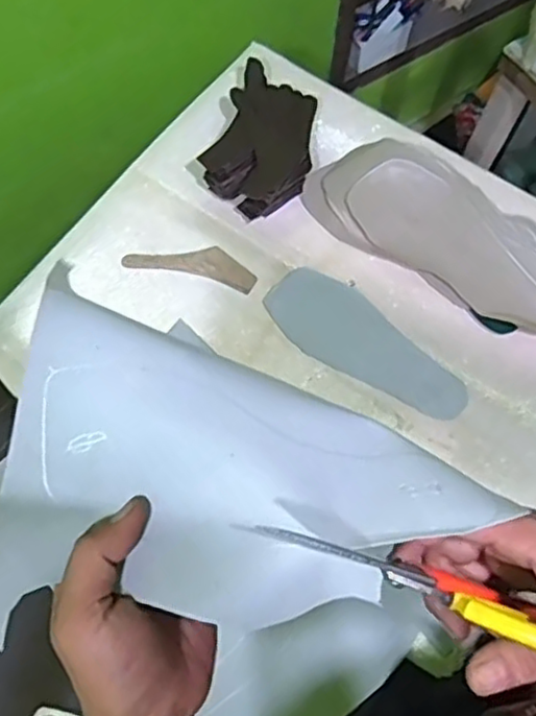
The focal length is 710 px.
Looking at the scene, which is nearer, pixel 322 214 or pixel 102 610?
pixel 102 610

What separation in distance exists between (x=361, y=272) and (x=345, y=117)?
205 millimetres

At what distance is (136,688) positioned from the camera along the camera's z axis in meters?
0.32

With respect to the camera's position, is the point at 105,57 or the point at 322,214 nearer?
the point at 322,214

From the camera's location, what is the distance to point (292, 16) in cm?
117.5

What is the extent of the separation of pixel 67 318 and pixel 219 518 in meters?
0.13

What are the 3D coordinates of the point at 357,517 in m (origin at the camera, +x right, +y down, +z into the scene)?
(0.045, 0.081, 0.363)

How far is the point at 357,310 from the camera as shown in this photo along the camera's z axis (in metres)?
0.78

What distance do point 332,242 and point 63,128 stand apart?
1.797 ft

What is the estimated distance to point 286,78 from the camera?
2.828 feet

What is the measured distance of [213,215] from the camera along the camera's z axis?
83.2 centimetres

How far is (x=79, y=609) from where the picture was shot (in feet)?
1.05

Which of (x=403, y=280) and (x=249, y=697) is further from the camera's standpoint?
(x=403, y=280)

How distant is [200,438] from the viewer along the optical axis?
0.36 meters

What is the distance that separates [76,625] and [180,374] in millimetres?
128

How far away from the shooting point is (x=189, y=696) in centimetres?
34.6

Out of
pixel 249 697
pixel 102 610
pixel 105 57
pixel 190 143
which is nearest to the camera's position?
pixel 102 610

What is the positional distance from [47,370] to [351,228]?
523 mm

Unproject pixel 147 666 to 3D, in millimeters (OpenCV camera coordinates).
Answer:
(-54, 139, 319)

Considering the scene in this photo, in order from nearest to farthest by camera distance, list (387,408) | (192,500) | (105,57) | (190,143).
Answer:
1. (192,500)
2. (387,408)
3. (190,143)
4. (105,57)

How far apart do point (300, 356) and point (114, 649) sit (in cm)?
49.1

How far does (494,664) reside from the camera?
33.2 cm

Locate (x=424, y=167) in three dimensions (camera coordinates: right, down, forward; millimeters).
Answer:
(179, -217, 812)
